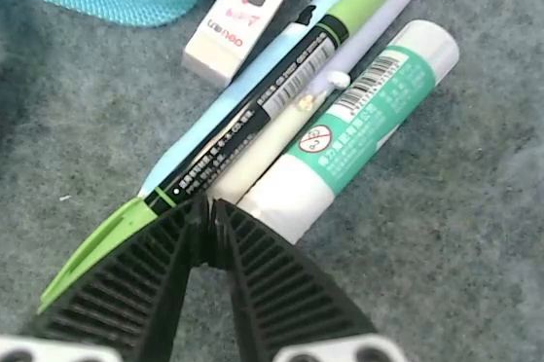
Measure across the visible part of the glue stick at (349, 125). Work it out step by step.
Physical size: about 1.9 cm
Edges: (329, 107), (377, 150)
Size in the image = sqrt((377 - 329)^2 + (150 - 107)^2) = 64 px
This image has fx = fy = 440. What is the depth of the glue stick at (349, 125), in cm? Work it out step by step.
Depth = focal length * physical size / size in the image = 440 * 1.9 / 64 = 13.1 cm
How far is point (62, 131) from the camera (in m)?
0.130
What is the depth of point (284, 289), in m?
0.092
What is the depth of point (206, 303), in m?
0.132
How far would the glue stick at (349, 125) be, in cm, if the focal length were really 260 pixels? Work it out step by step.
Depth = focal length * physical size / size in the image = 260 * 1.9 / 64 = 7.7 cm
